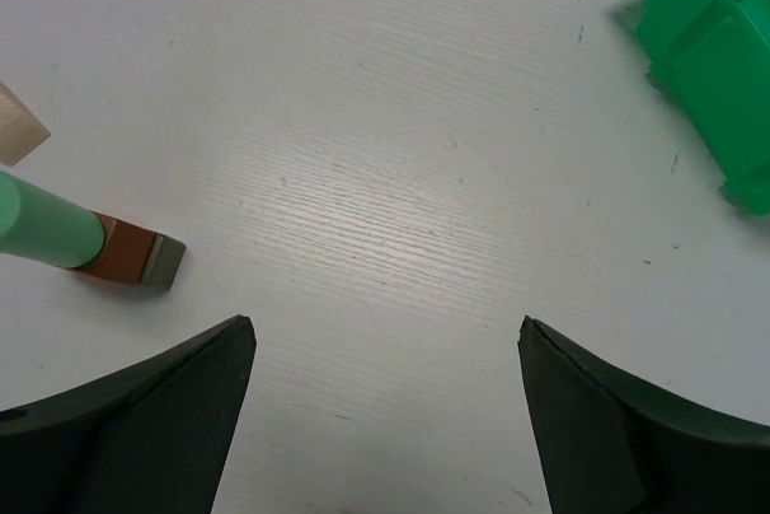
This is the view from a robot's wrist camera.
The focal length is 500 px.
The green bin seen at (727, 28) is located 0.253 m from the end effector's fingertips.
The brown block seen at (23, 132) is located 0.271 m from the end effector's fingertips.
